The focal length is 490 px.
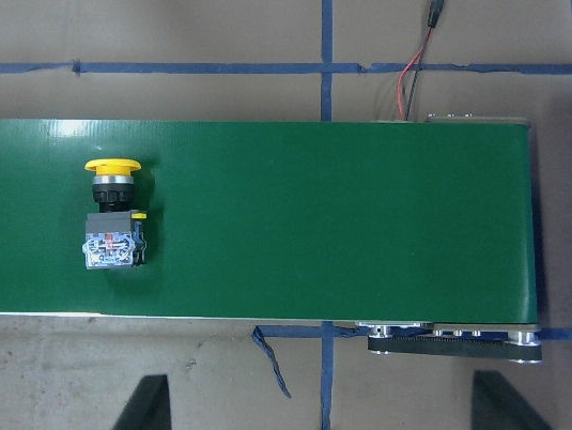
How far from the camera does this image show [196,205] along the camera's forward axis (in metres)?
0.380

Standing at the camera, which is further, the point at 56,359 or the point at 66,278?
the point at 56,359

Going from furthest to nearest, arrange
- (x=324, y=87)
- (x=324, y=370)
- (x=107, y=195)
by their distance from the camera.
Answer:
(x=324, y=87) → (x=324, y=370) → (x=107, y=195)

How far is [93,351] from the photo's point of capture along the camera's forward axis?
1.427ft

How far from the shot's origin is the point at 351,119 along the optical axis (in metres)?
0.454

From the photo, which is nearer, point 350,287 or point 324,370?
point 350,287

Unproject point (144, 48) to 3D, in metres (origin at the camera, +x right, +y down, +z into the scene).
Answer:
(-0.134, -0.158, 0.465)

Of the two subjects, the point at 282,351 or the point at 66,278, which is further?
the point at 282,351

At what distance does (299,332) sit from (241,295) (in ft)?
0.295

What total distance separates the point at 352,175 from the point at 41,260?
0.807 feet

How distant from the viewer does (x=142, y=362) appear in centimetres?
43.4

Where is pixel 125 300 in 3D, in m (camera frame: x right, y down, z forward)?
(-0.120, 0.064, 0.371)

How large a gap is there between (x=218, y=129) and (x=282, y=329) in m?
0.182

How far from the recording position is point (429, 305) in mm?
366

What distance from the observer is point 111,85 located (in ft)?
1.517

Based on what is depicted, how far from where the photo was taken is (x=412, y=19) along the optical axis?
0.463m

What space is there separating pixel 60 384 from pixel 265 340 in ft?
0.598

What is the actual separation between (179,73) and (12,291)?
9.30 inches

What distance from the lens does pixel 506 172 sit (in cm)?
37.8

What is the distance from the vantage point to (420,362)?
16.93 inches

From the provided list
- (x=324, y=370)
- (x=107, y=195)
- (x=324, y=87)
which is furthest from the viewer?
(x=324, y=87)

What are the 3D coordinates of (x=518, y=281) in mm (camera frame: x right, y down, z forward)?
(172, 50, 368)

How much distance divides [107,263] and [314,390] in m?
0.205
